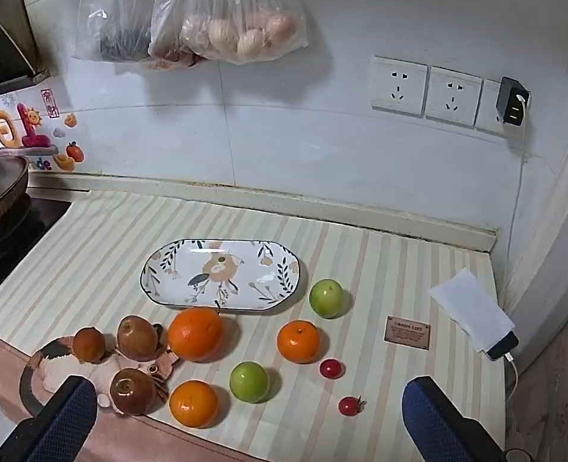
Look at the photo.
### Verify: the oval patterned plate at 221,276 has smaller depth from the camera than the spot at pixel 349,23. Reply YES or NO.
NO

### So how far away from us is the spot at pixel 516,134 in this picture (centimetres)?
52.5 centimetres

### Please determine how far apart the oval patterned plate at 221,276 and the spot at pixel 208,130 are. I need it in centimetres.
29.1 centimetres

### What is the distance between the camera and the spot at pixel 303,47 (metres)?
0.550 metres

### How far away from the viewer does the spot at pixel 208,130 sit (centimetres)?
70.7 centimetres

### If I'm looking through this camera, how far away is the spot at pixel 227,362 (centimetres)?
51.5 centimetres

